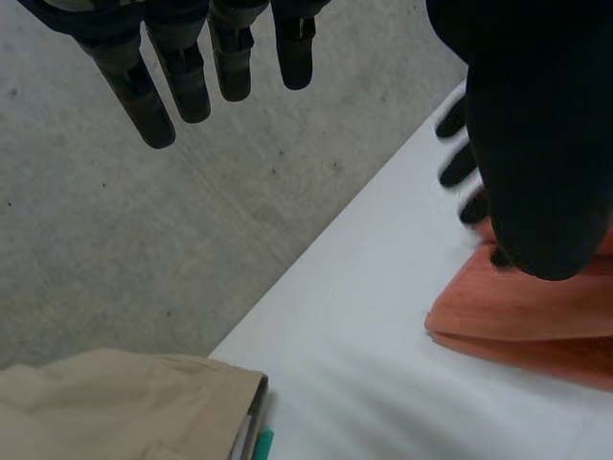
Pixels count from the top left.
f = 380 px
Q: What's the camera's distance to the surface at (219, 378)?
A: 14.4 inches
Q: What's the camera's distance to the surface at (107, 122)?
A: 23.2 inches
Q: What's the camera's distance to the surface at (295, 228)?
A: 28.7 inches
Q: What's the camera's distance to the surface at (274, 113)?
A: 28.2 inches
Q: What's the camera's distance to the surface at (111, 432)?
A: 11.2 inches
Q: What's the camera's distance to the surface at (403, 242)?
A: 18.8 inches
